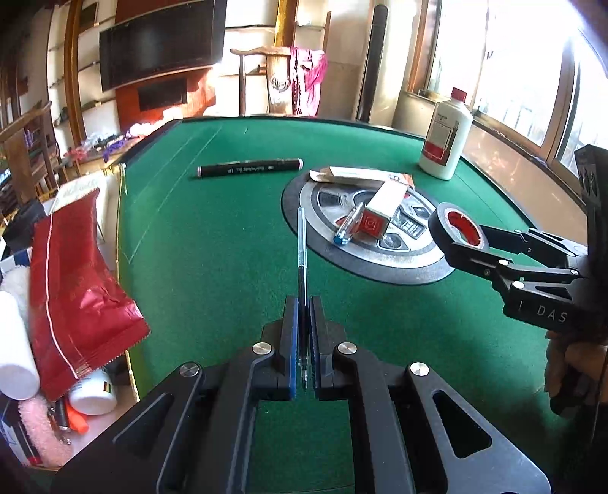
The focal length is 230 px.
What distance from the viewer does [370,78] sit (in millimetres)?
1447

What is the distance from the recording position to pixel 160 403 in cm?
5.0

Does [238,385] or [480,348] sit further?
[480,348]

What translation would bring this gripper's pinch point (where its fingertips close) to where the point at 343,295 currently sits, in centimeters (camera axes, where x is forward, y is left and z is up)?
(4.8, -3.3, -0.2)

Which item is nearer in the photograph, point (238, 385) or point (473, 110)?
point (238, 385)

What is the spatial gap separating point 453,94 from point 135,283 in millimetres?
537

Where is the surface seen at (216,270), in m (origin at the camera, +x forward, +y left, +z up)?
(0.184, 0.070, -0.018)

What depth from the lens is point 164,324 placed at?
5.60 inches

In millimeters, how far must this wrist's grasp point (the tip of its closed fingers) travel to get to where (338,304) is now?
51

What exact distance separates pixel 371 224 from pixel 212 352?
0.589 feet

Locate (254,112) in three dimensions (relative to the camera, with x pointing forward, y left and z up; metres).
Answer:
(1.874, 0.432, 1.258)

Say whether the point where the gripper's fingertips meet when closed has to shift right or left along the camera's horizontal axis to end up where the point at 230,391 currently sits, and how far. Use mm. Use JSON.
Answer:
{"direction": "left", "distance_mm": 20}

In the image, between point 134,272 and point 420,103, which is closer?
point 134,272

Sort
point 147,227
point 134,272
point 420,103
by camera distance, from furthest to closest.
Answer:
point 420,103 > point 147,227 > point 134,272

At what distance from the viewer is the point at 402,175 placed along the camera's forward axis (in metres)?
0.31

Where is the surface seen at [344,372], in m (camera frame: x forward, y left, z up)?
(0.073, -0.015, -0.043)

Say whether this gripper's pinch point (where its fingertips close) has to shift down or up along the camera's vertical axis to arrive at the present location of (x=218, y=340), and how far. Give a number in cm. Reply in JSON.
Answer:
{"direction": "down", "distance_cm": 2.7}

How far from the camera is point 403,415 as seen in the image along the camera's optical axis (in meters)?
0.06

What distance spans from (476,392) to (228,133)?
22.03 inches

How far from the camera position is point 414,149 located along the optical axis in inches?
19.33

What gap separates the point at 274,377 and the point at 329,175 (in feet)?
0.87

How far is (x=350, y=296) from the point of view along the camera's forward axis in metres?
0.18

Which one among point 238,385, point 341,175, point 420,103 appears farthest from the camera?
point 420,103

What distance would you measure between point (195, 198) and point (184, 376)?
23.4 cm

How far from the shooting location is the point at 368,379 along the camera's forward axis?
0.06 m

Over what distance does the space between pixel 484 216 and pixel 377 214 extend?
0.848 feet

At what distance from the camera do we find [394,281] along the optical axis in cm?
19.2
